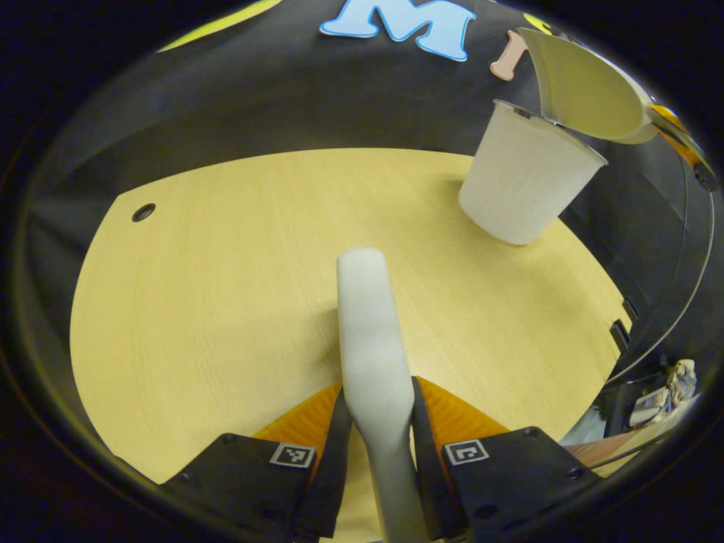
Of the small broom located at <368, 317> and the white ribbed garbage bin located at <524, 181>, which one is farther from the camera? the white ribbed garbage bin
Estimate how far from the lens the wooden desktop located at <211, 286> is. 28.3cm
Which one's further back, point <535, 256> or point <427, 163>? point <427, 163>
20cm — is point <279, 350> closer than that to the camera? no
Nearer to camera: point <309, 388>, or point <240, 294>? point <309, 388>
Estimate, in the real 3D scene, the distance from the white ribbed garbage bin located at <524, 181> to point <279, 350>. 45.6cm
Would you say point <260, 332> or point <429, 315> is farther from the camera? point <429, 315>
